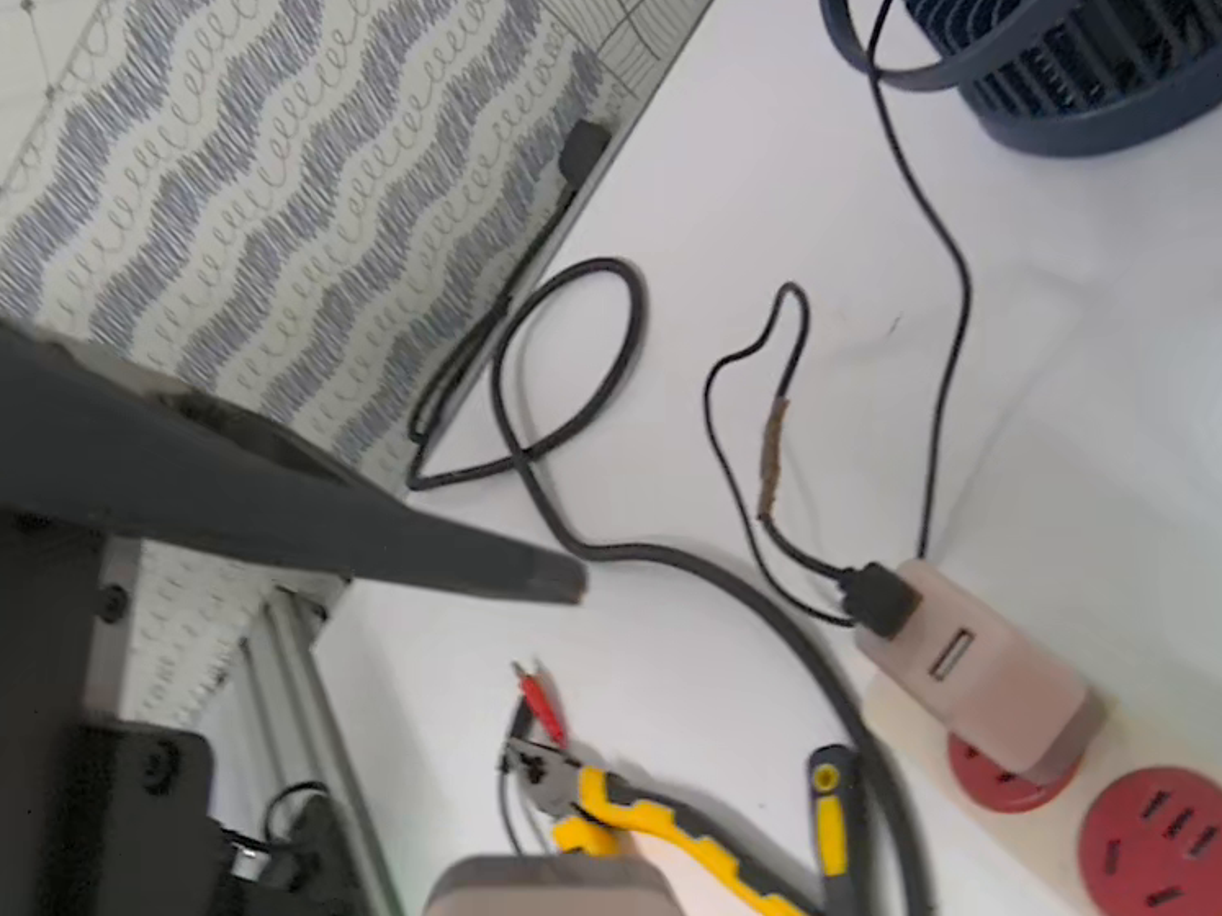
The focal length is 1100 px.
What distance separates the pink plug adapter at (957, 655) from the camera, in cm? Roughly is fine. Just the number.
25
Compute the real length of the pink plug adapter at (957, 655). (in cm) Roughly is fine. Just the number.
5
